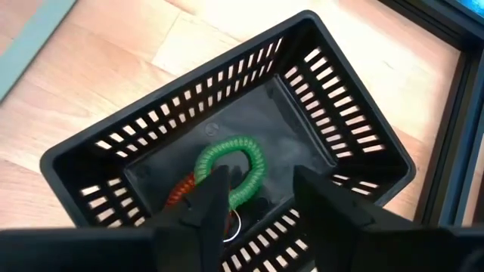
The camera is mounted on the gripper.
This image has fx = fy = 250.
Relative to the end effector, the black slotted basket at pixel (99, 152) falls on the left.
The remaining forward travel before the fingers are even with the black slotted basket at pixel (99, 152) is sixteen millimetres.
